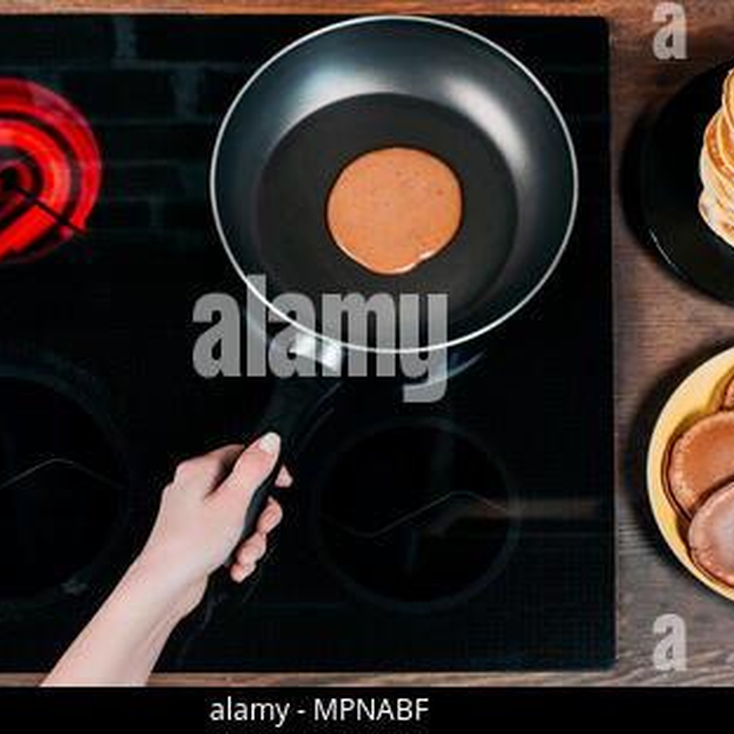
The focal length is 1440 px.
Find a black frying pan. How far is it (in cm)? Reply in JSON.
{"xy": [356, 121], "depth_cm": 103.7}
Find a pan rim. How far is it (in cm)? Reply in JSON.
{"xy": [394, 349], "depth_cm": 96.1}
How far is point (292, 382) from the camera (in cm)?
102.8
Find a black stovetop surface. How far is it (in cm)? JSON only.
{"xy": [116, 396], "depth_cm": 103.2}
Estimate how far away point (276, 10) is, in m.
1.049
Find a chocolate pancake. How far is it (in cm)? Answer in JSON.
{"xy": [725, 455], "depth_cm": 99.0}
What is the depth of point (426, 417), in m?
1.032
